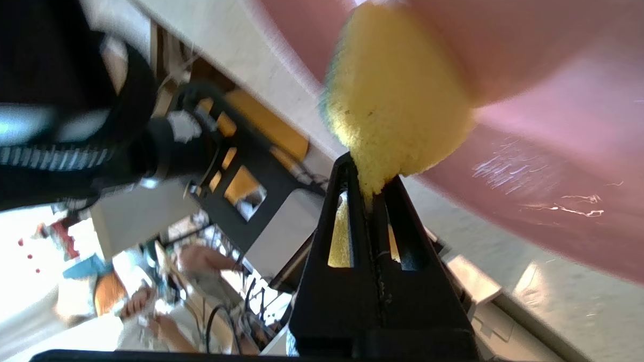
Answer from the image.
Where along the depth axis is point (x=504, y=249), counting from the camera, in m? Approximately 0.252 meters
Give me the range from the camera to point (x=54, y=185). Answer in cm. Approximately 30.6 centimeters
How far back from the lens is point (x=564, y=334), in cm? Approximately 24.1 centimeters
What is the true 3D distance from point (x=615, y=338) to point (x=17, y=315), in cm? Approximately 476.7 centimeters
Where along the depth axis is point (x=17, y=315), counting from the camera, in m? Approximately 3.510 meters
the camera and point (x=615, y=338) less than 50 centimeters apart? Yes
